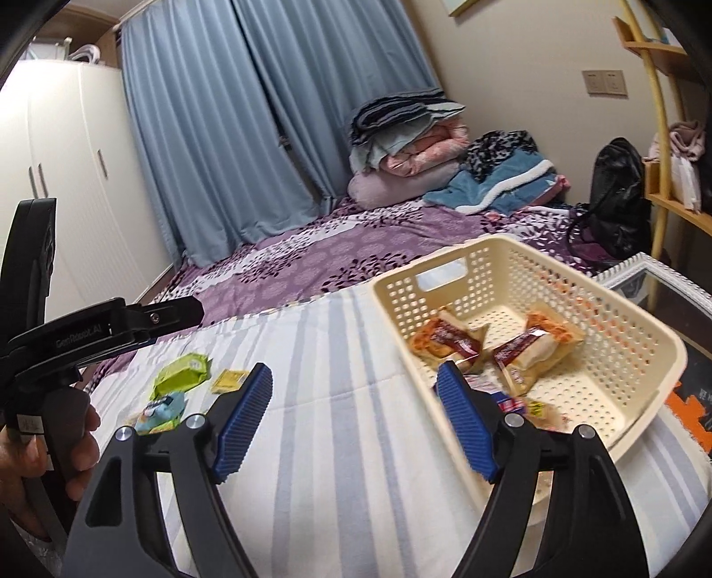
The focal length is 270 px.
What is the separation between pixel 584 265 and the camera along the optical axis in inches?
19.10

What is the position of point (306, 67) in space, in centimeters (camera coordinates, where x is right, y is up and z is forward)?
(-26.6, 124.3, 110.8)

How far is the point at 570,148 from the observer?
0.663 metres

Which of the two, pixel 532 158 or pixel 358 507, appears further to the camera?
pixel 532 158

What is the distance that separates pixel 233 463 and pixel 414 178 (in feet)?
4.206

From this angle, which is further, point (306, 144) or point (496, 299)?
point (306, 144)

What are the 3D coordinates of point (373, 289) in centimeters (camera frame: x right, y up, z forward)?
(2.0, 0.4, 30.2)

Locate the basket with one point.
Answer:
(631, 311)

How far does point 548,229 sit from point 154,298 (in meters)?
1.746

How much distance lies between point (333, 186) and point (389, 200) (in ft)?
1.314

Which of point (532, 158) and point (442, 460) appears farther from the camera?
point (532, 158)

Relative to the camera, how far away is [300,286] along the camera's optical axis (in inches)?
32.86

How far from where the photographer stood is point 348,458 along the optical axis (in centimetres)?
23.3

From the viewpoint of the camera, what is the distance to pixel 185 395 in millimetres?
405

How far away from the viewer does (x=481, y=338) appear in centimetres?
26.5

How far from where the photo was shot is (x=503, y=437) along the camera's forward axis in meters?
0.067

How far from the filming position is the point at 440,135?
1.079 meters

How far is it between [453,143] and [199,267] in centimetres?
153.8
